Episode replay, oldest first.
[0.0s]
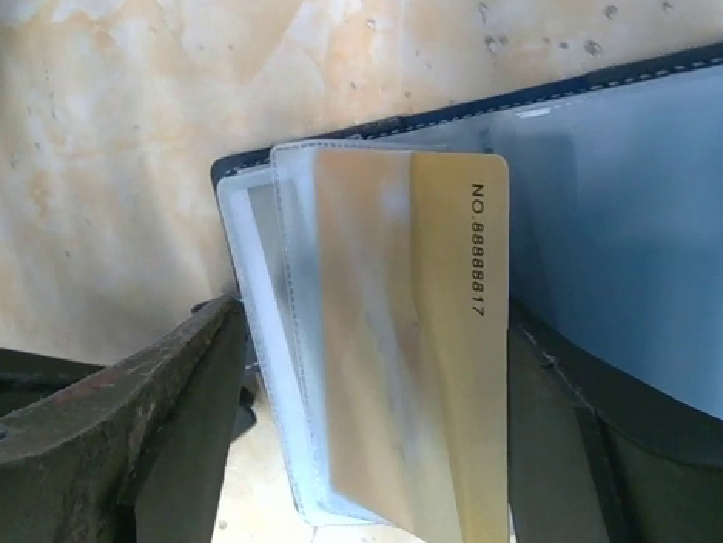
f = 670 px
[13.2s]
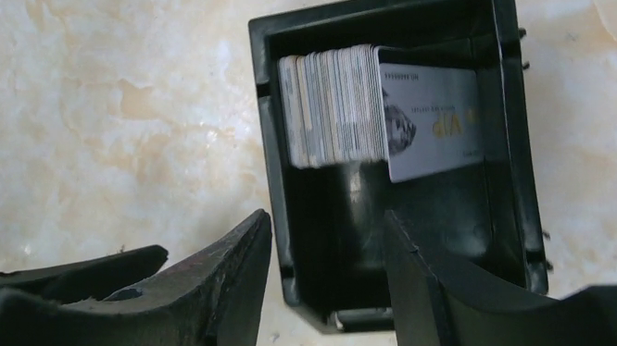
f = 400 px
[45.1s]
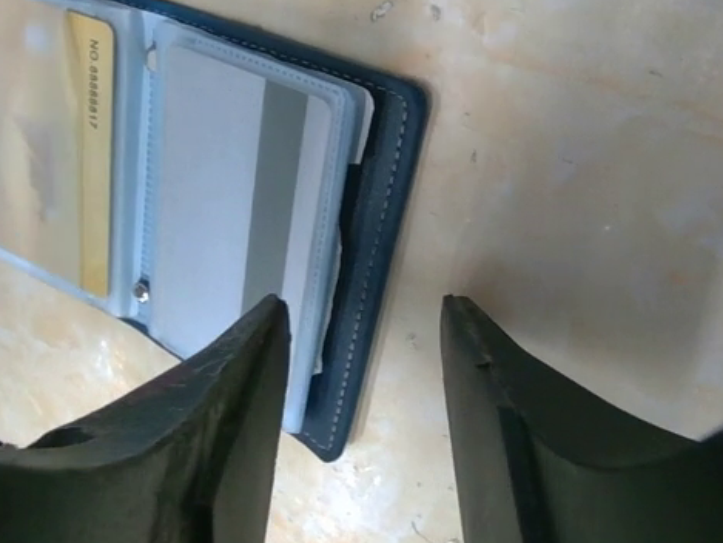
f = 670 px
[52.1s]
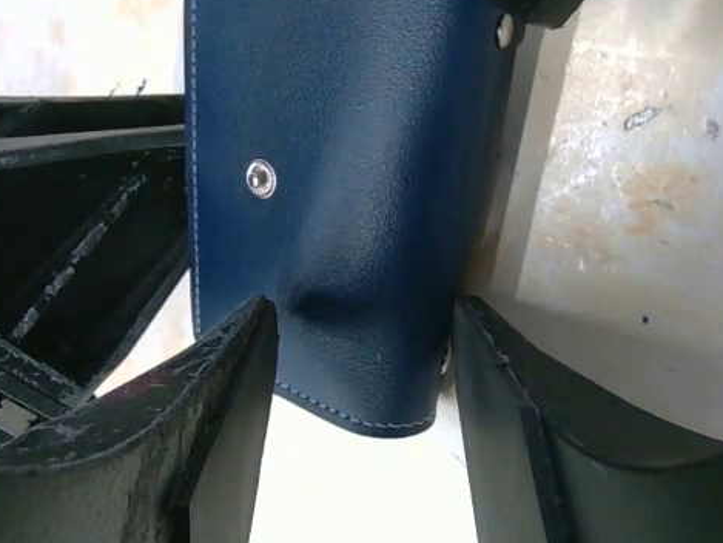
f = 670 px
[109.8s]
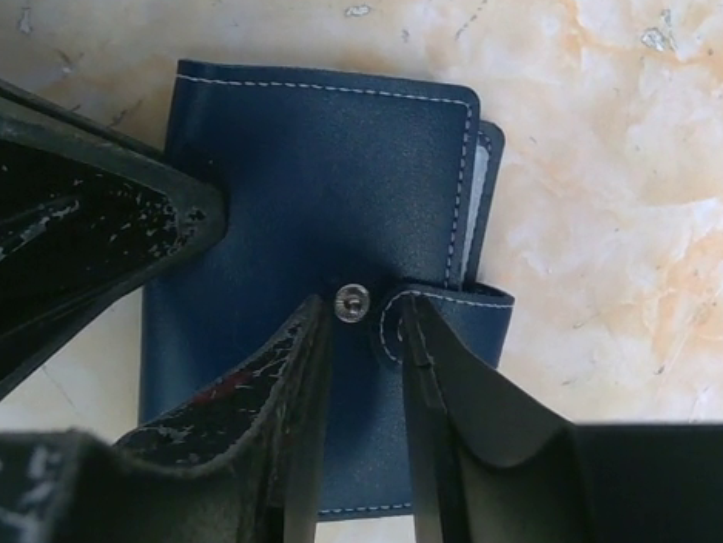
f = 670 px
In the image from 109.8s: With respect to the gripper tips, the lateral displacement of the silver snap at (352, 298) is 4mm to the left.
